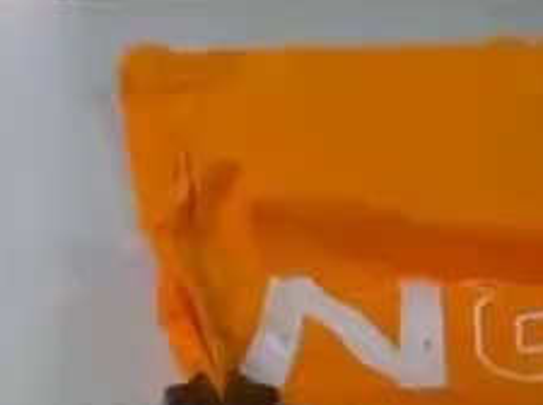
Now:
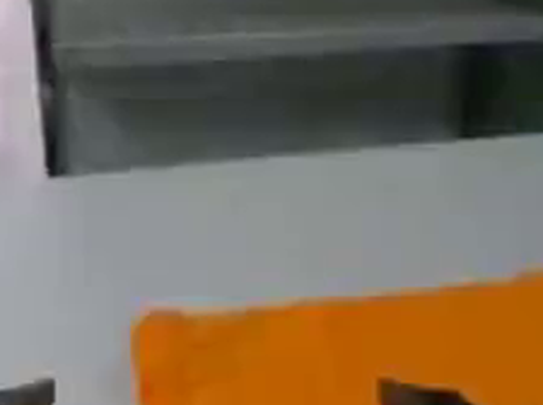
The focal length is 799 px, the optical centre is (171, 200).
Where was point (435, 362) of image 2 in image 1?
[488, 199]
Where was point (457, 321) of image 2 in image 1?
[513, 161]
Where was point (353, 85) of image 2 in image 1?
out of view
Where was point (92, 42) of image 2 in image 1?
out of view
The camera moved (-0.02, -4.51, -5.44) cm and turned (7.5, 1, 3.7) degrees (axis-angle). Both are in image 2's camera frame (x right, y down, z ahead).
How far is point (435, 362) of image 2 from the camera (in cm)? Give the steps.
Match in image 1: (488, 199)
Lens distortion: small
Corrected for the turn = (488, 199) rotated by (-7.5, -1, -3.7) degrees = (477, 284)
Disparity in y = 284 - 362 = -78 px
Pixels from centre = 284 - 200 = 84 px
Depth = (focal length · move down - pixels from centre · move ahead) / disparity = (799 · (-4.51) - 84 · (-5.44)) / (-78) = (-3603.49 - (-456.96)) / (-78) = -3146.53 / (-78) = 40.3 cm
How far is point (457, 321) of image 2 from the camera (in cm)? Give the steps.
Match in image 1: (513, 161)
Lens distortion: small
Corrected for the turn = (513, 161) rotated by (-7.5, -1, -3.7) degrees = (497, 244)
Disparity in y = 244 - 321 = -77 px
Pixels from centre = 244 - 200 = 44 px
Depth = (focal length · move down - pixels from centre · move ahead) / disparity = (799 · (-4.51) - 44 · (-5.44)) / (-77) = (-3603.49 - (-239.36)) / (-77) = -3364.13 / (-77) = 43.7 cm
